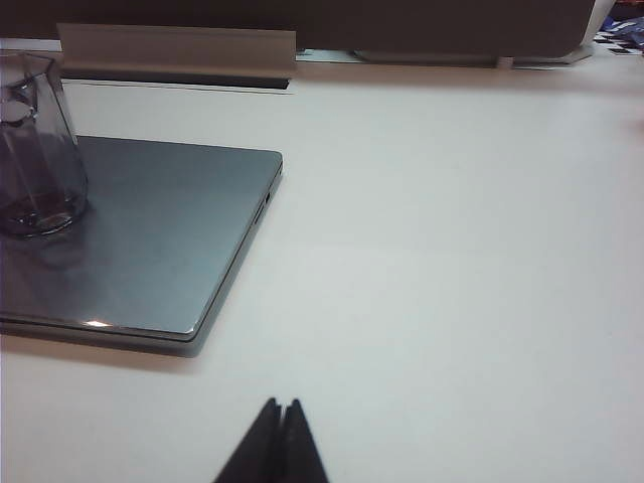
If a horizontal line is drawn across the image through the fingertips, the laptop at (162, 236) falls above it.
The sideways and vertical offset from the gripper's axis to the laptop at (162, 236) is 110 mm to the left and 83 mm down.
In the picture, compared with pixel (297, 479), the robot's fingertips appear higher.
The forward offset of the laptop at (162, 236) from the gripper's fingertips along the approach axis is 208 mm.
